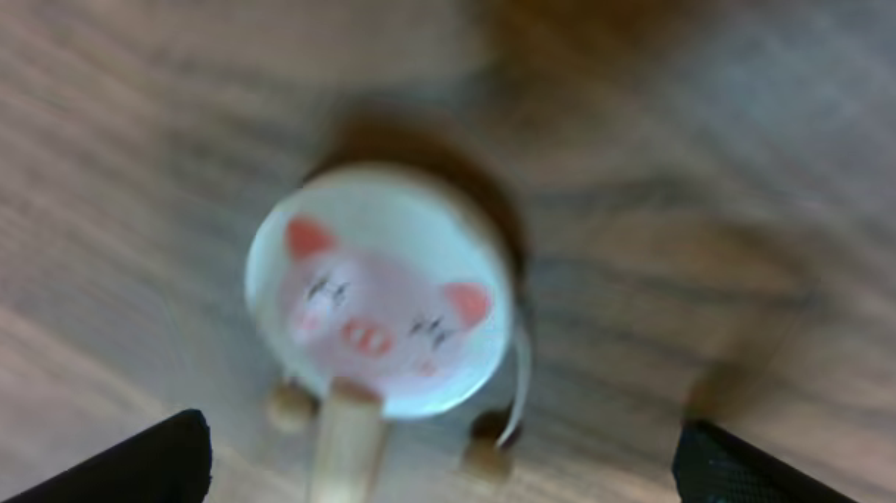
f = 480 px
(1) Distance the end effector must still advance to come level with the wooden handle, in millimeters?
Solution: ~7 millimeters
(2) From the wrist camera, does the wooden handle show up left or right of the gripper?
Solution: left
(3) State the lateral offset of the small pig-face rattle drum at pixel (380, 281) with respect to the gripper tips. Use millimeters.
Solution: left 11 millimeters
